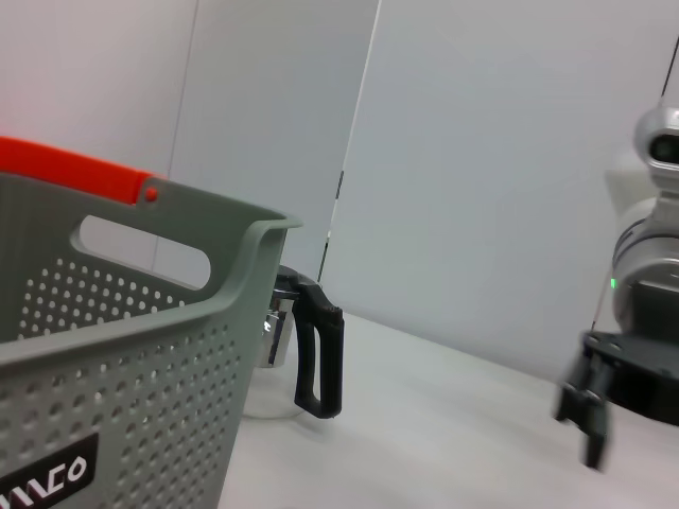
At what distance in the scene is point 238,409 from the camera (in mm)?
356

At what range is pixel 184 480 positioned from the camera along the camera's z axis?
1.038 ft

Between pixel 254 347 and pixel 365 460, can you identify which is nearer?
pixel 254 347

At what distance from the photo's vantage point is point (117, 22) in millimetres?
521

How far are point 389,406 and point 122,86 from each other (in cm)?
38.4

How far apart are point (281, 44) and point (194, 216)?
15.55 inches

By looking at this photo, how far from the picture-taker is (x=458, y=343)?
915 mm

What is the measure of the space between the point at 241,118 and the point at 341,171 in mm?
277

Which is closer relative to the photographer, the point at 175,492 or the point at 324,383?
the point at 175,492

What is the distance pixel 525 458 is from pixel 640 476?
0.388 ft

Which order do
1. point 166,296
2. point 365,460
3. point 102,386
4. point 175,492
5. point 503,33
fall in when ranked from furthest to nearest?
point 503,33
point 365,460
point 166,296
point 175,492
point 102,386

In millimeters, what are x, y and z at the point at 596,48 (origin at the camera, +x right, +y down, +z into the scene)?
(329, -263, 815)

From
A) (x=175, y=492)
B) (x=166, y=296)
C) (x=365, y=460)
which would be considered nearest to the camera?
(x=175, y=492)

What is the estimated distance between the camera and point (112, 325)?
23.1cm

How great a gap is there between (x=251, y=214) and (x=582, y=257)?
1.938ft

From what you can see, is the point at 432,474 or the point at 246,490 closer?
the point at 246,490

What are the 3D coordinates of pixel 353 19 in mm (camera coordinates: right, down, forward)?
(28, -319, 868)

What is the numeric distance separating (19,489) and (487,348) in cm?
75.7

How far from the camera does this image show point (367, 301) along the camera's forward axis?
96.2 cm

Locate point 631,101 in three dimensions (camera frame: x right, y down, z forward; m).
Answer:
(0.368, -0.194, 0.805)

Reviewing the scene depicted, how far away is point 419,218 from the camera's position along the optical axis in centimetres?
92.0

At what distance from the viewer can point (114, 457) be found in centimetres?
25.7

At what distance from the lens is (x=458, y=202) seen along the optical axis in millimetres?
896
